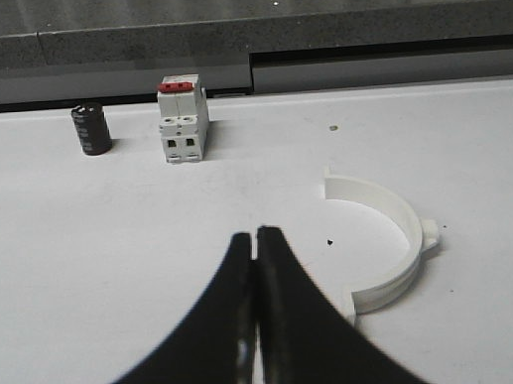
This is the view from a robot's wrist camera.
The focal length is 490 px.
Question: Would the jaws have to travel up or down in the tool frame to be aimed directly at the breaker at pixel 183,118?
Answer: down

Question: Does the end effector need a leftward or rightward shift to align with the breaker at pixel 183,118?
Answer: left

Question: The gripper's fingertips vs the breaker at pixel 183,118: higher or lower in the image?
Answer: lower

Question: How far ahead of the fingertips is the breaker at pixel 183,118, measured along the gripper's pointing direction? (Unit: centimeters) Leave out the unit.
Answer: 33.2

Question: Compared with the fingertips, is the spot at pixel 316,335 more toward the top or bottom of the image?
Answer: bottom

